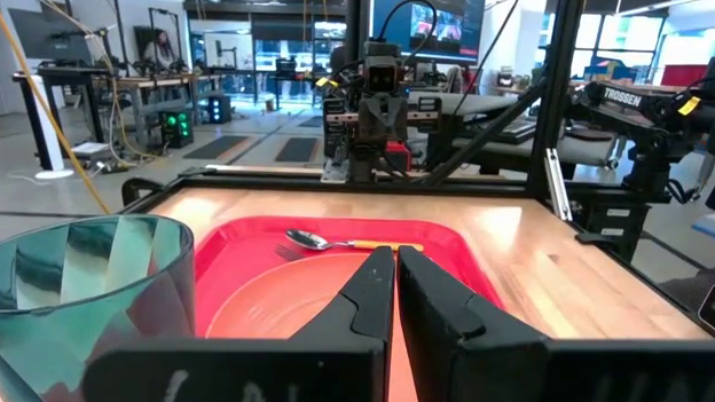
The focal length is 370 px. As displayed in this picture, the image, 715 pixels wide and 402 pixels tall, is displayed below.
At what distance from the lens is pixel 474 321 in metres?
0.062

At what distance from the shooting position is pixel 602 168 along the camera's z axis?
0.928 meters

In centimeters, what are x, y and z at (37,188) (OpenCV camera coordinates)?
(-281.3, -11.1, 325.7)

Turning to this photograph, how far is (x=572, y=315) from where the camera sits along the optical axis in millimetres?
392

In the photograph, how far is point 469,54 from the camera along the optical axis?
4.685 feet

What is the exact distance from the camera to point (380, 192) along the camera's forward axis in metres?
0.781

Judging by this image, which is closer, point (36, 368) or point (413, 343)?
point (413, 343)

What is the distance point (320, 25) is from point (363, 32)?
5.179m

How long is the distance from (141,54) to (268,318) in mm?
5575

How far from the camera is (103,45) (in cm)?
407.6

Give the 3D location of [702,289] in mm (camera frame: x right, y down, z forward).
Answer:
(420, 107, 442)

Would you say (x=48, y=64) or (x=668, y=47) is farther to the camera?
(x=668, y=47)

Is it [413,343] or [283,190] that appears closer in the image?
[413,343]

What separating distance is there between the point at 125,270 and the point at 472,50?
4.906ft

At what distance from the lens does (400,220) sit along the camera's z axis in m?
0.569

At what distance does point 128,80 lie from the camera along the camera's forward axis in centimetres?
444.8

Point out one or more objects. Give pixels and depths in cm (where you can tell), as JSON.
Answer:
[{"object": "cup", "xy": [88, 292]}, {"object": "spoon", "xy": [321, 243], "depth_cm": 53.0}]

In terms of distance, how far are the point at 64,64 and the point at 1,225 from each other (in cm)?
203.5
